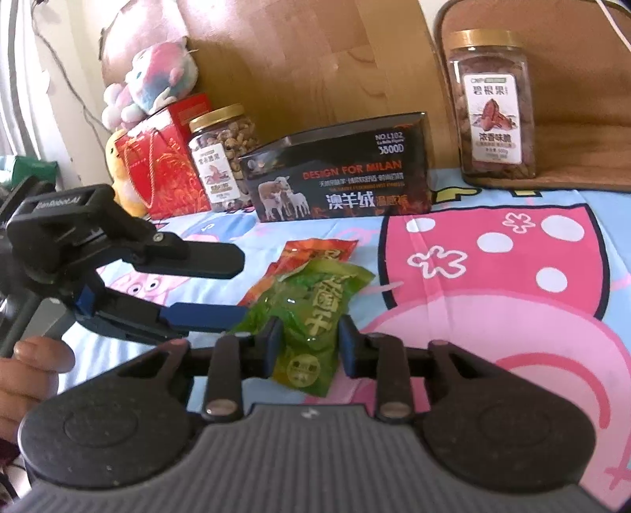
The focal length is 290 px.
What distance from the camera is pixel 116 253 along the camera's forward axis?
0.106 meters

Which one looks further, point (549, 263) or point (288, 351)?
point (549, 263)

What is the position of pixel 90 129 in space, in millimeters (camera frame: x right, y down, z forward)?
(-652, -372, 651)

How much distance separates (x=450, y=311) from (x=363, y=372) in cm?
8.6

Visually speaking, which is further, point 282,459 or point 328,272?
point 328,272

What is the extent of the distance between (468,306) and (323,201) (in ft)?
0.602

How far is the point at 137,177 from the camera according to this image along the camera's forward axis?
50.0 centimetres

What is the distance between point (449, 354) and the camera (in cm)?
7.7

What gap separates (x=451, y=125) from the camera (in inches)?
13.99

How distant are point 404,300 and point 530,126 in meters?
0.233

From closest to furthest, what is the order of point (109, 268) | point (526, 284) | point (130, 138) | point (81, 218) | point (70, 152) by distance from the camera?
point (81, 218) → point (526, 284) → point (109, 268) → point (130, 138) → point (70, 152)

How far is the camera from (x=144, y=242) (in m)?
0.109

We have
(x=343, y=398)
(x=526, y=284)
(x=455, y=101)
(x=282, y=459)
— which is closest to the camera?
(x=282, y=459)

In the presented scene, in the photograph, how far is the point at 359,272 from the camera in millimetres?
171

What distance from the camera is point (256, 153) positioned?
0.985 feet

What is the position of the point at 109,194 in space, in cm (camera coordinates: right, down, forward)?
(-7.9, -2.3, 9.6)

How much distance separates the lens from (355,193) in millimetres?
272

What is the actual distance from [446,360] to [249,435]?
5.7 centimetres

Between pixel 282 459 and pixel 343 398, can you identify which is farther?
pixel 343 398

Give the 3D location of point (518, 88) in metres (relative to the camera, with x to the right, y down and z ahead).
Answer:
(0.206, -0.161, 0.197)

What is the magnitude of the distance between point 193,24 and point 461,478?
2.104ft

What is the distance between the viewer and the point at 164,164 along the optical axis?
451 mm

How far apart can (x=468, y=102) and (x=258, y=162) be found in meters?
0.235
